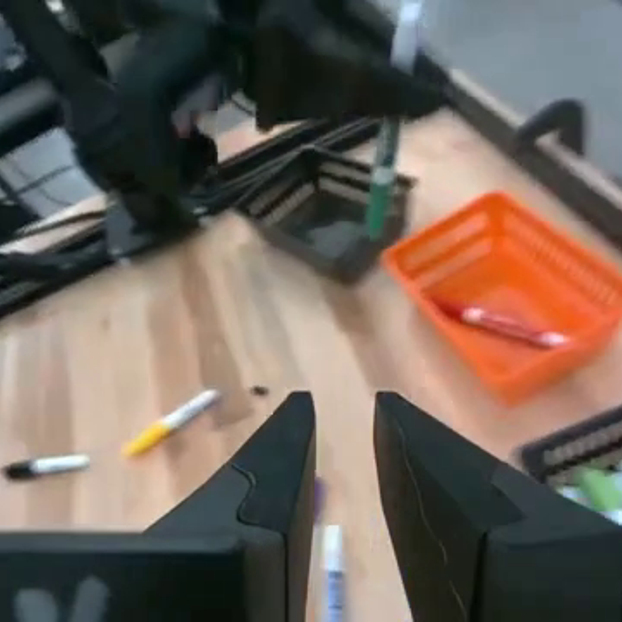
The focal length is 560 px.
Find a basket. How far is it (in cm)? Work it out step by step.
Location: (488, 260)
Edges: (456, 213), (585, 362)
Span in pixels = sqrt((585 - 456)^2 + (362 - 213)^2) = 197 px
Actual span ≈ 15.2 cm
Distance = focal length * actual span / span in pixels = 560 * 15.2 / 197 = 43.2 cm
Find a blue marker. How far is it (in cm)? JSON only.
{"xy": [330, 536], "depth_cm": 37.2}
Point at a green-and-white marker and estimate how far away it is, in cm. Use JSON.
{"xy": [403, 45], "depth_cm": 24.4}
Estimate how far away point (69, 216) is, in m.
0.756
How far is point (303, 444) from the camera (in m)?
0.082
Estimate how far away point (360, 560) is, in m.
0.357
